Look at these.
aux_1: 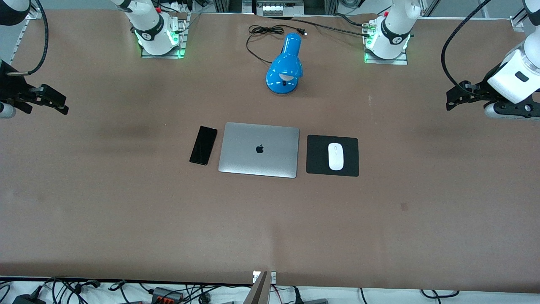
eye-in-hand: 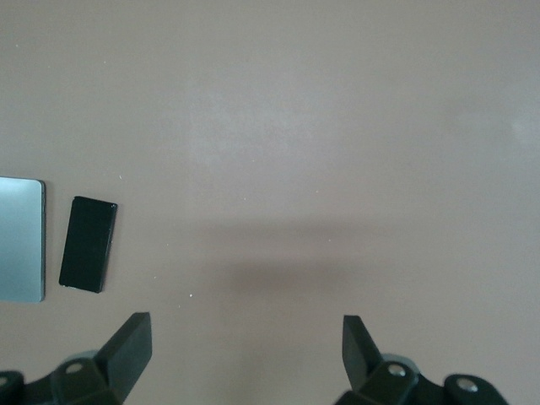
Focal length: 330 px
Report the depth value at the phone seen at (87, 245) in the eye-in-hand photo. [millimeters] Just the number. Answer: 545
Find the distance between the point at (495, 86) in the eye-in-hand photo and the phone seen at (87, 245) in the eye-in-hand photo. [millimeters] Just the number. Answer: 727
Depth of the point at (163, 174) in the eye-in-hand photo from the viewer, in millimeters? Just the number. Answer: 544
